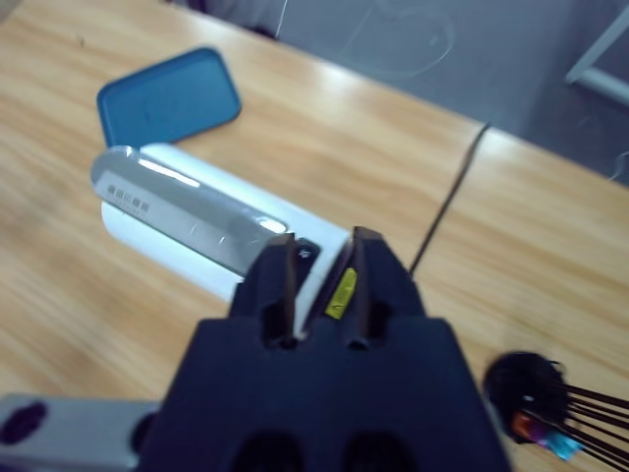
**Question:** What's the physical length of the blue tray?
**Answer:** About 242 mm, I think.

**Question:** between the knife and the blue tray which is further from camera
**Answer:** It's the blue tray.

